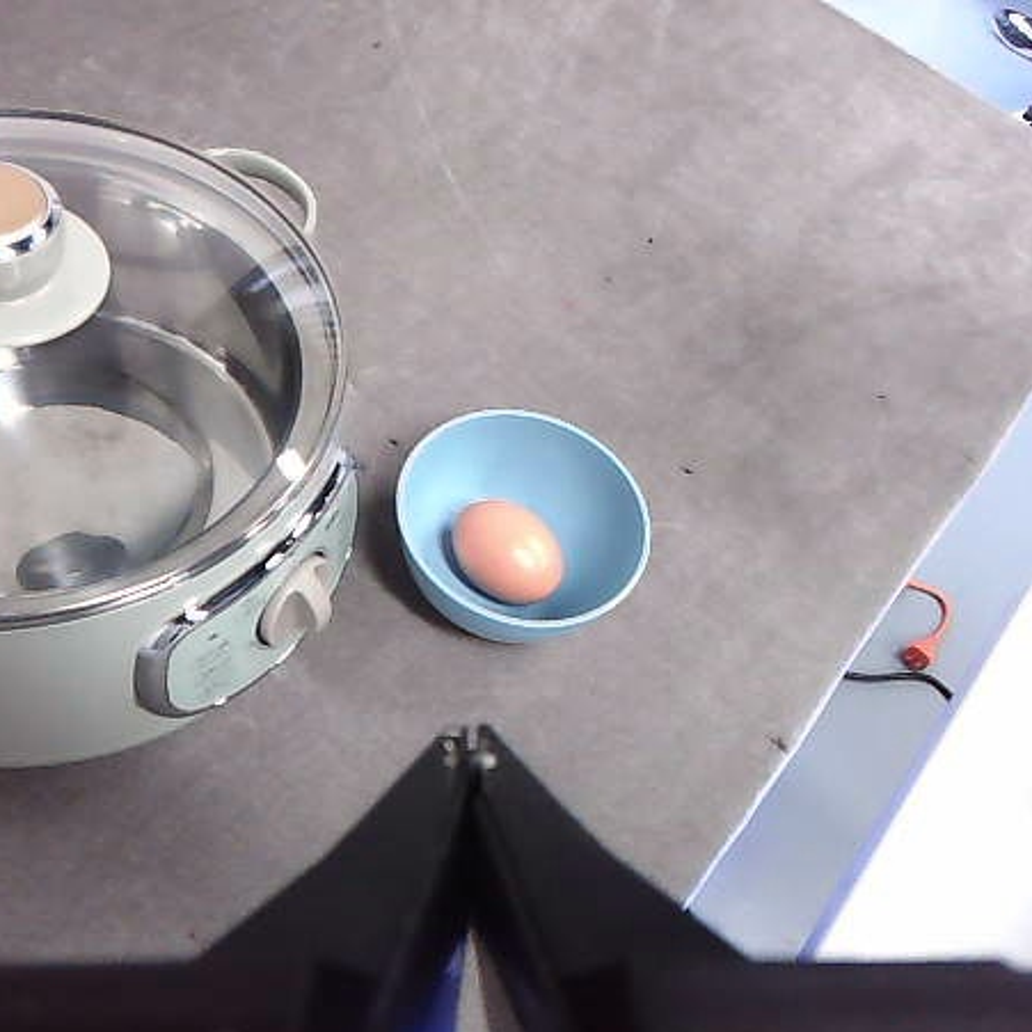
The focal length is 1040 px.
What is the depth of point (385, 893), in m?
0.09
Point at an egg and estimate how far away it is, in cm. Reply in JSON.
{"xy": [509, 554], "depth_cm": 48.7}
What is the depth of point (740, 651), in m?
0.53
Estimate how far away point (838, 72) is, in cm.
82.6
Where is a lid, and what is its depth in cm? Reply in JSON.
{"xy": [126, 433], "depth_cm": 48.7}
